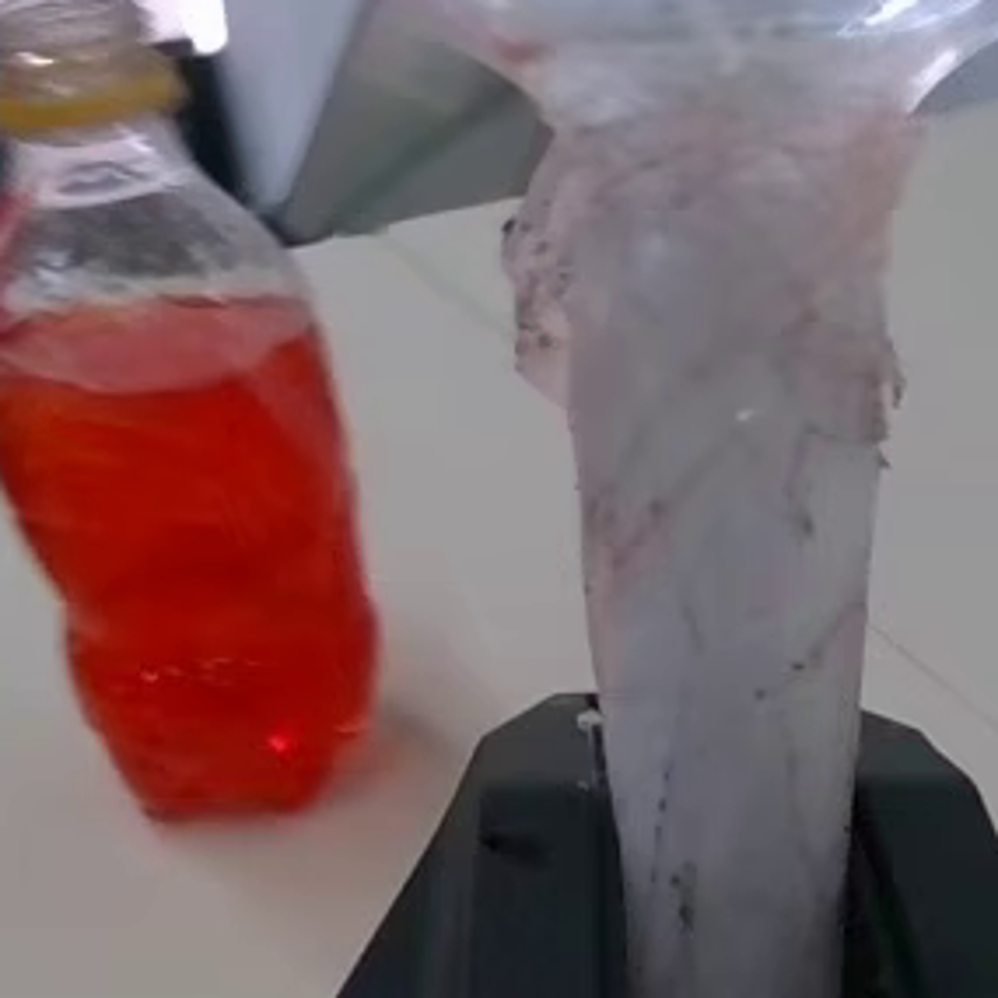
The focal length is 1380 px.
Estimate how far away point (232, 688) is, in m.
0.265
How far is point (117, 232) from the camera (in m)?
0.225
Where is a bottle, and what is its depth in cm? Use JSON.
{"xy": [148, 376], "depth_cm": 22.9}
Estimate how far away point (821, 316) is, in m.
0.065
